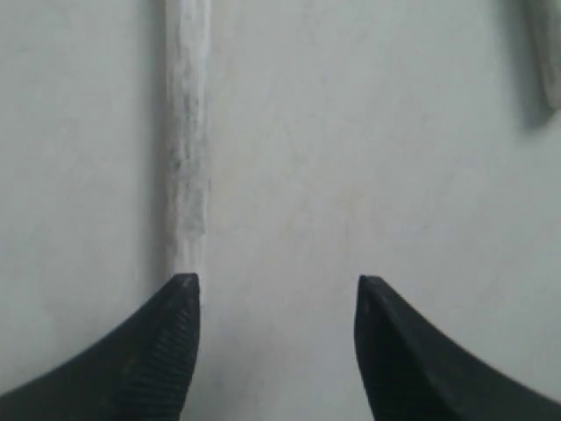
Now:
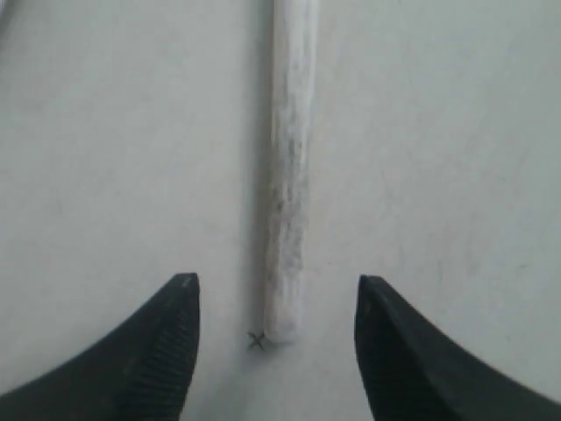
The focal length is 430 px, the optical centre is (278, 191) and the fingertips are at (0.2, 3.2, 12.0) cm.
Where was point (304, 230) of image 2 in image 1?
[205, 190]
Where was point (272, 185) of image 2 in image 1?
[168, 144]
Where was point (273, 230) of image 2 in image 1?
[172, 191]
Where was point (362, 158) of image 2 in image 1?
[263, 116]
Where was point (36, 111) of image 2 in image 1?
out of view
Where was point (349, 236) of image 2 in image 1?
[254, 197]
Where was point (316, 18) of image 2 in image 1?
out of view
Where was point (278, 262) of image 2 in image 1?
[177, 224]
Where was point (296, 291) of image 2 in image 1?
[198, 255]
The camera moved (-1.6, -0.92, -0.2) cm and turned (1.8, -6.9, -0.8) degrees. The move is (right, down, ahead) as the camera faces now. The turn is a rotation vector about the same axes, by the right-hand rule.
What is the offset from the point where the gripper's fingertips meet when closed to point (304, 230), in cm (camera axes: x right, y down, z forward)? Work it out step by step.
Match in image 1: (205, 190)
Lens distortion: small
Corrected for the turn = (205, 190) rotated by (-1.8, 6.9, 0.8) degrees = (257, 203)
Parallax in x = 257 - 304 = -47 px
Pixels from centre = 257 - 278 = -21 px
Depth = (focal length * move right - pixels from centre * move ahead) / parallax = (430 * (-1.6) - (-21) * (-0.2)) / (-47) = (-688 - 4.2) / (-47) = -692.2 / (-47) = 14.7 cm
Right of the camera = (x - centre x) * depth / focal length = (304 - 278) * 14.7 / 430 = 0.9 cm
Down from the camera = (y - centre y) * depth / focal length = (230 - 191) * 14.7 / 430 = 1.3 cm
Offset = (right, down, depth) - fingertips = (0.9, 1.3, 14.7) - (0.2, 3.2, 12.0) = (0.7, -1.9, 2.7) cm
If I closed now, would that point be between the fingertips? no
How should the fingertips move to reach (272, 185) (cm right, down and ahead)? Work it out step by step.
Match in image 1: (168, 144)
Lens distortion: small
Corrected for the turn = (168, 144) rotated by (-1.8, 6.9, 0.8) degrees = (223, 157)
Parallax in x = 223 - 272 = -49 px
Pixels from centre = 223 - 278 = -55 px
Depth = (focal length * move right - pixels from centre * move ahead) / parallax = (430 * (-1.6) - (-55) * (-0.2)) / (-49) = (-688 - 11) / (-49) = -699 / (-49) = 14.3 cm
Right of the camera = (x - centre x) * depth / focal length = (272 - 278) * 14.3 / 430 = -0.2 cm
Down from the camera = (y - centre y) * depth / focal length = (185 - 191) * 14.3 / 430 = -0.2 cm
Offset = (right, down, depth) - fingertips = (-0.2, -0.2, 14.3) - (0.2, 3.2, 12.0) = (-0.4, -3.4, 2.3) cm
If I closed now, would that point be between the fingertips? no
